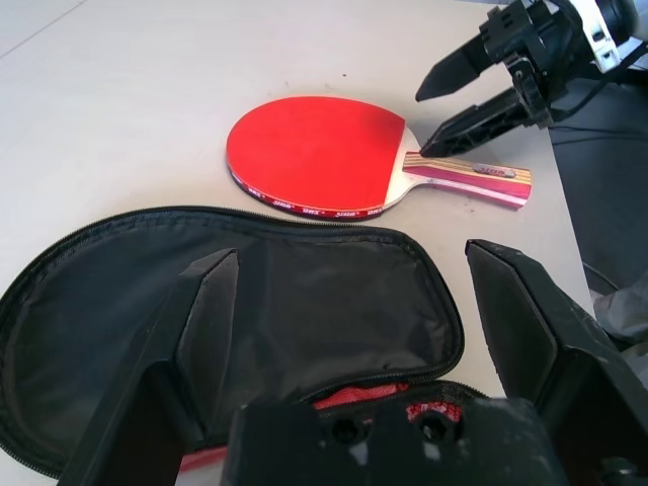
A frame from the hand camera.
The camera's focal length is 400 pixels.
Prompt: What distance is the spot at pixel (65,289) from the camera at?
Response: The spot at pixel (65,289) sits about 10.2 in away.

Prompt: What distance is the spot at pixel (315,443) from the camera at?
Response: The spot at pixel (315,443) sits about 2.4 in away.

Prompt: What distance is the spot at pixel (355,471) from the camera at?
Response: The spot at pixel (355,471) sits about 2.2 in away.

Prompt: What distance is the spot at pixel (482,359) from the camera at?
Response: The spot at pixel (482,359) sits about 10.3 in away.

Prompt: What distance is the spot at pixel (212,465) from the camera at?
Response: The spot at pixel (212,465) sits about 8.1 in away.

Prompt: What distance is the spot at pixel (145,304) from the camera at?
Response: The spot at pixel (145,304) sits about 10.2 in away.

